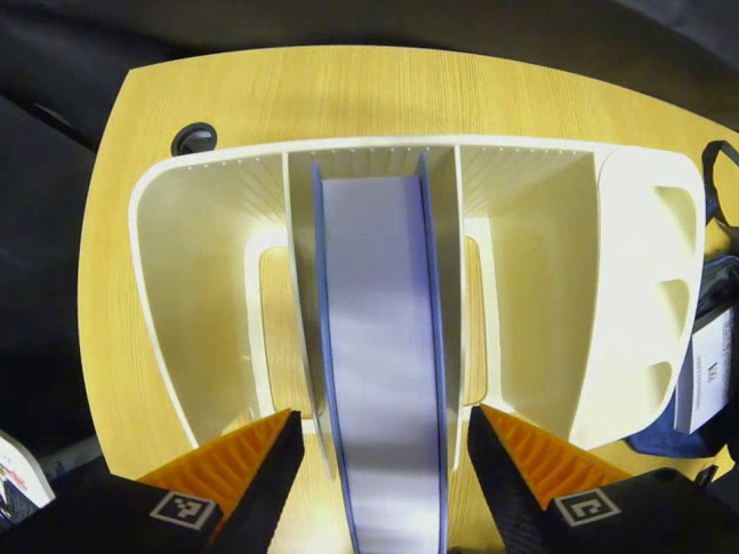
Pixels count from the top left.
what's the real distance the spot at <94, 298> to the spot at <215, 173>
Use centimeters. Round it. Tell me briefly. ~27 cm
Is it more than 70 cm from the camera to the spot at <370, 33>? no
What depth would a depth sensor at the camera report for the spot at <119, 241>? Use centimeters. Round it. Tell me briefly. 30 cm.
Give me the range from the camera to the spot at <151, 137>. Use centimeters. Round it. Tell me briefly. Looks like 31 cm.
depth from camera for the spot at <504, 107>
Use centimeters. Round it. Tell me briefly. Looks like 33 cm.
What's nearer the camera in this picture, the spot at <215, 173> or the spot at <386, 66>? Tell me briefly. Looks like the spot at <215, 173>.
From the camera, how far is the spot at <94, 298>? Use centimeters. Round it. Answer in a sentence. The spot at <94, 298> sits about 30 cm away.
